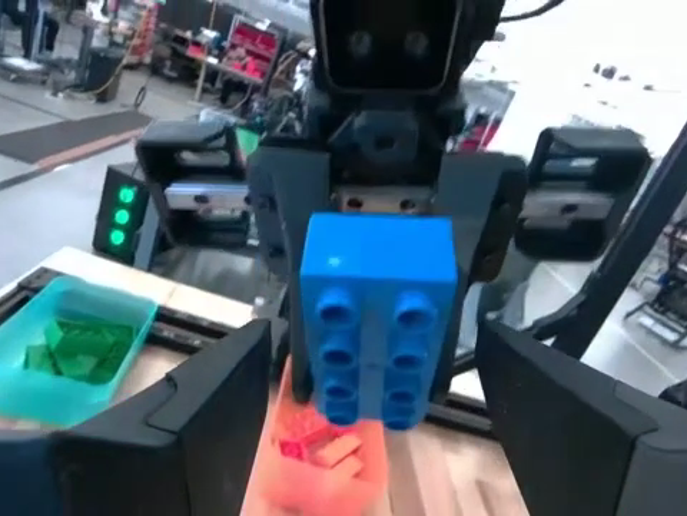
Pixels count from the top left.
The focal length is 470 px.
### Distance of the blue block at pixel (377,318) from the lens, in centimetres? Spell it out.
ten centimetres

